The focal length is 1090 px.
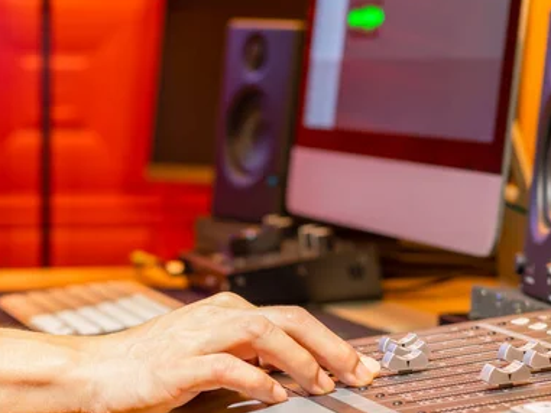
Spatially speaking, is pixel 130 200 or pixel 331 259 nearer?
pixel 331 259

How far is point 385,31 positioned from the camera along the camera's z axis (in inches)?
57.6

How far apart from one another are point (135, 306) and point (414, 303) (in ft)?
1.44

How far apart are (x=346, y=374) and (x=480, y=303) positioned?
42 centimetres

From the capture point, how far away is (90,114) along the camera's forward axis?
8.36 feet

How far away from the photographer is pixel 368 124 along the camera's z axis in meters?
1.49

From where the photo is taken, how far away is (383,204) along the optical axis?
1431 millimetres

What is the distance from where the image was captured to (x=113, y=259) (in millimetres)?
2602

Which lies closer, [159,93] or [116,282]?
[116,282]

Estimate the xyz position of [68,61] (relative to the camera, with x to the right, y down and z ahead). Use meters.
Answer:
(-0.48, -0.34, 2.52)

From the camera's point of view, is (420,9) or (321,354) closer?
(321,354)

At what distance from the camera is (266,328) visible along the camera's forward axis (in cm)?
73

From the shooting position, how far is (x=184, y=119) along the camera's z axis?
220cm

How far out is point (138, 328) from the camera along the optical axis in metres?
0.73

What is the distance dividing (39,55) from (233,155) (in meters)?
0.86

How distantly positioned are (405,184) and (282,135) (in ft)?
1.22

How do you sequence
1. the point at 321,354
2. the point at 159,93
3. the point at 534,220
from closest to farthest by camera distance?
the point at 321,354, the point at 534,220, the point at 159,93

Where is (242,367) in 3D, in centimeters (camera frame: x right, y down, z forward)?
(-2, 10, 70)

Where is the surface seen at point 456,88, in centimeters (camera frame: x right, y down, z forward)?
(21, -14, 132)

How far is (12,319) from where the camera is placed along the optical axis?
124cm

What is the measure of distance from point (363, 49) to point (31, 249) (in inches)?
50.5

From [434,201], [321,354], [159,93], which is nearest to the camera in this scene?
[321,354]

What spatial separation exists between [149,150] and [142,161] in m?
0.17
